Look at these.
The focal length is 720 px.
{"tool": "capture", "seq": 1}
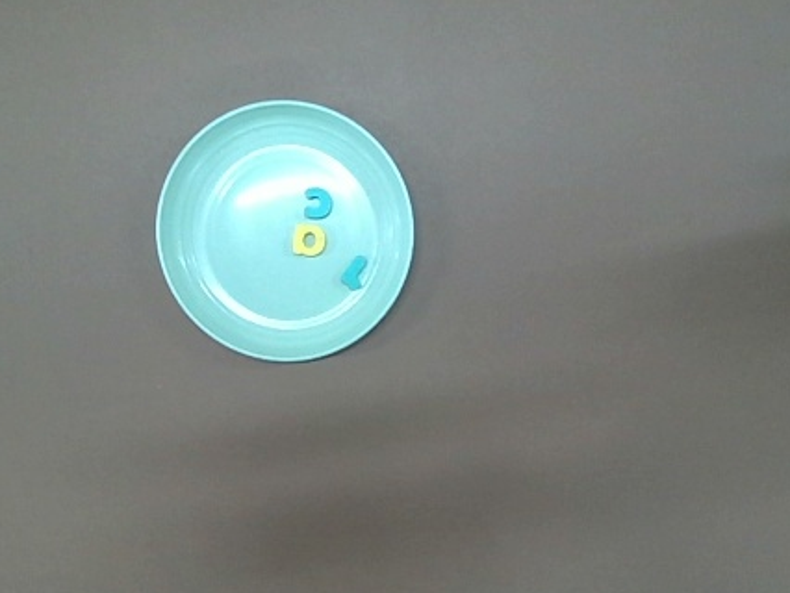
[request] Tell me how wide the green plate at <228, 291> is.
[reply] That'd be about 19.7 centimetres.
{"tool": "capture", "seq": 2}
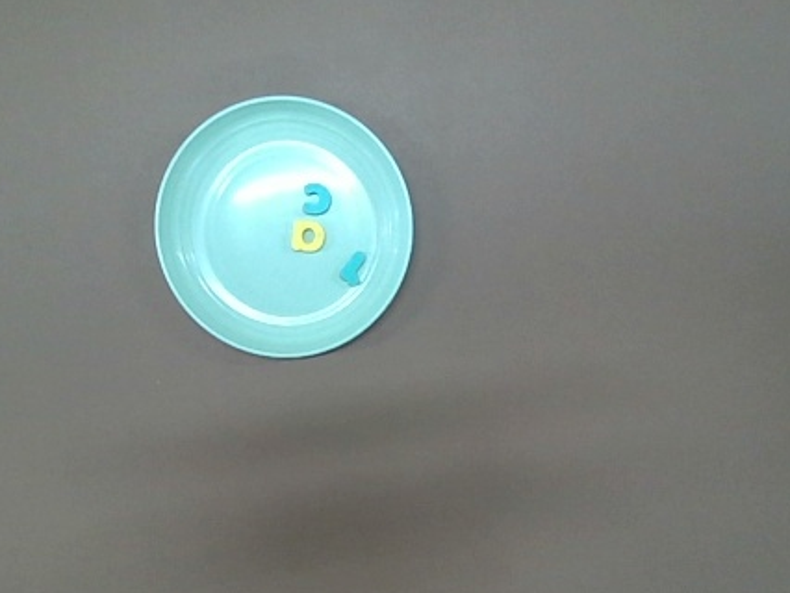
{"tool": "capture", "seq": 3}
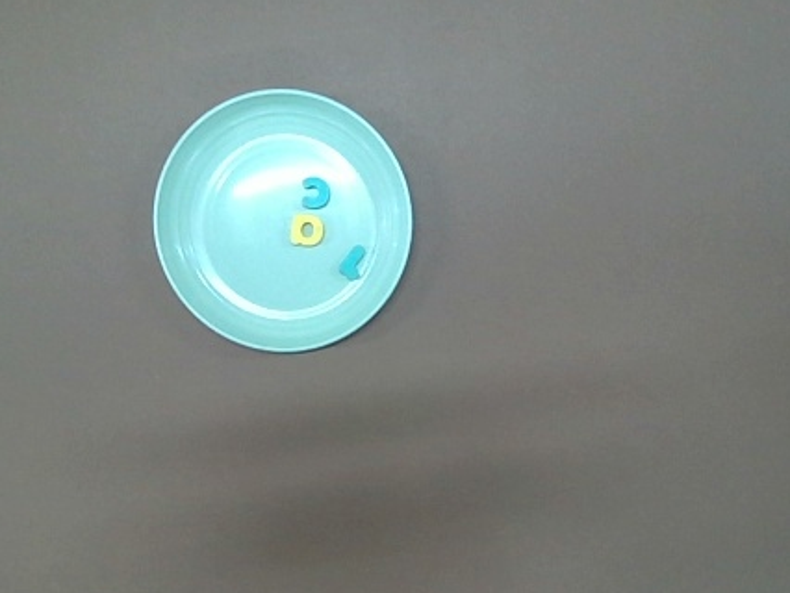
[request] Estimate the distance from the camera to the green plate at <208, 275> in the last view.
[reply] 56.6 centimetres from the camera.
